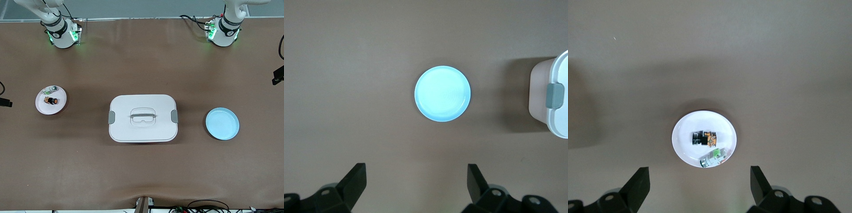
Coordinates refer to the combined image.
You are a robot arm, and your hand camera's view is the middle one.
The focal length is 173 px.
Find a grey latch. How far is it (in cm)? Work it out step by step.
Location: (553, 95)
Opposite edges: (554, 109), (555, 83)
Span in the image = √((555 − 554)² + (109 − 83)²) = 26 px
Actual span ≈ 6.6 cm
Depth = focal length × actual span / span in the image = 173 × 6.6 / 26 = 43.9 cm
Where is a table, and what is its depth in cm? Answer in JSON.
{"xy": [415, 182], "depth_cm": 64.7}
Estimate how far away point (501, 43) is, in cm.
55.8
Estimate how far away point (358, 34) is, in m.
0.557
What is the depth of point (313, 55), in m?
0.569
